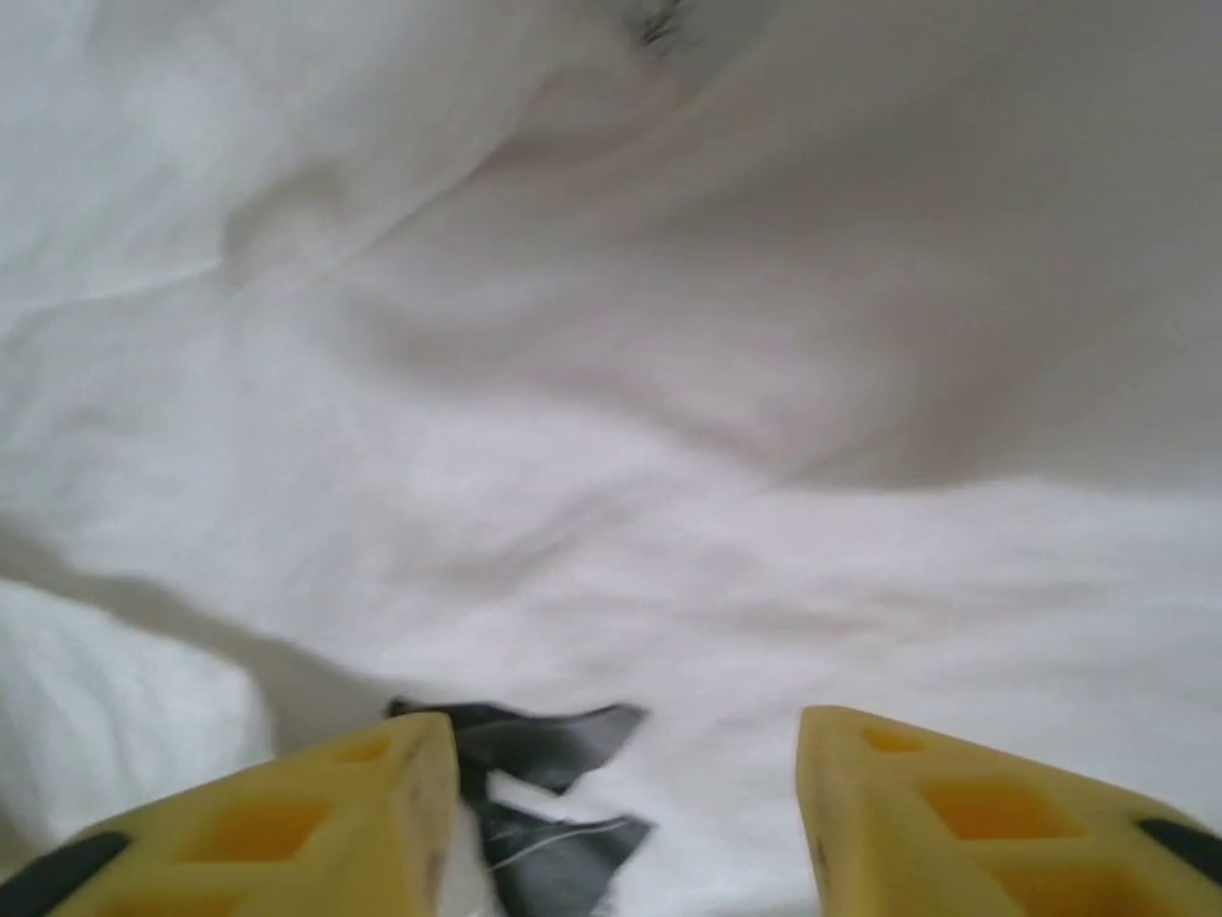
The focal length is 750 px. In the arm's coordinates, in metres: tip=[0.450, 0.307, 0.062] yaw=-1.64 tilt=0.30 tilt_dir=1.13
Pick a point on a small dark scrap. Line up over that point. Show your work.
Small dark scrap: pixel (526, 774)
Spot straight below the gripper: (688, 581)
Offset right in the image ~ -0.035 m
Offset up in the image ~ -0.052 m
Image right, in the arm's axes = (cos(yaw), sin(yaw)) = (cos(-1.64), sin(-1.64)) = (-0.069, -0.998)
Image up, in the arm's axes = (-sin(yaw), cos(yaw)) = (0.998, -0.069)
Move = offset right * image right + offset up * image up = -0.035 * (-0.069, -0.998) + (-0.052) * (0.998, -0.069) = (-0.049, 0.039) m
New position = tip + move = (0.450, 0.307) + (-0.049, 0.039) = (0.401, 0.346) m
Distance to move = sqrt((-0.049)**2 + 0.039**2) = 0.063 m
Already lined up (within 0.02 m)? 0.063 >= 0.02, so no
